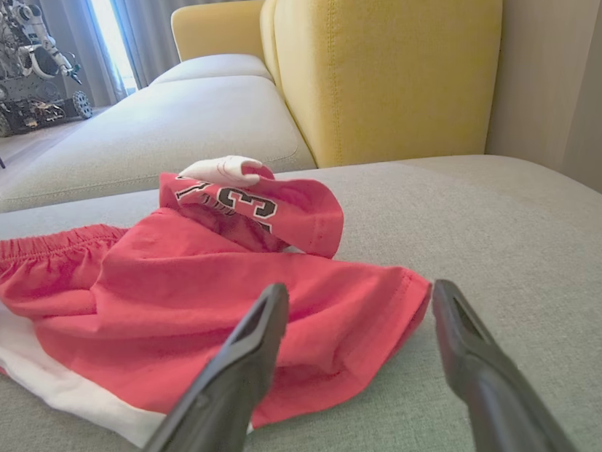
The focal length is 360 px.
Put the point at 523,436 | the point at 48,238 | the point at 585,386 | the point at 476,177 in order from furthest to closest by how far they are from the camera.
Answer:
the point at 476,177 > the point at 48,238 > the point at 585,386 > the point at 523,436

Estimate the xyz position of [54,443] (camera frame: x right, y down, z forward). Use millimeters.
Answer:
(-122, 108, 182)

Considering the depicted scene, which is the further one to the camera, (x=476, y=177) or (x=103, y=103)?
(x=103, y=103)

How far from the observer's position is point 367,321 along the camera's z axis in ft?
0.597

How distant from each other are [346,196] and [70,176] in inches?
20.69

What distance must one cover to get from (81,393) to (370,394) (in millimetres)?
146

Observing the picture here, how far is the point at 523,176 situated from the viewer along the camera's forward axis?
39.9 cm

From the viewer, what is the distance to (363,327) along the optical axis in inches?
7.13

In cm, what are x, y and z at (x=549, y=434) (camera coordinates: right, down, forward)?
(4.3, 3.6, 5.3)

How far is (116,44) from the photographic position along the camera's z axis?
3.440 meters

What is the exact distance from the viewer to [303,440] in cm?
16.5

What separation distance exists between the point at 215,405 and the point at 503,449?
55mm

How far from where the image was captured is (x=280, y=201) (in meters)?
0.211

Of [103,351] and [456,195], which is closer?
[103,351]

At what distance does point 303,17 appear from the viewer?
639 millimetres

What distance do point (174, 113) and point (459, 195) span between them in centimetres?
75.7

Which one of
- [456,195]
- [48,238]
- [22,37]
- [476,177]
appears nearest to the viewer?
[48,238]

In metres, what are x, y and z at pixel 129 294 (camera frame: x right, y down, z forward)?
(-0.090, 0.037, 0.202)

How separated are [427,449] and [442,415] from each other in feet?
0.063

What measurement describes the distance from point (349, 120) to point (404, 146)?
0.108 m

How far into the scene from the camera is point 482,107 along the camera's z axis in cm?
60.8

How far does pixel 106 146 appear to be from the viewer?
73.9cm
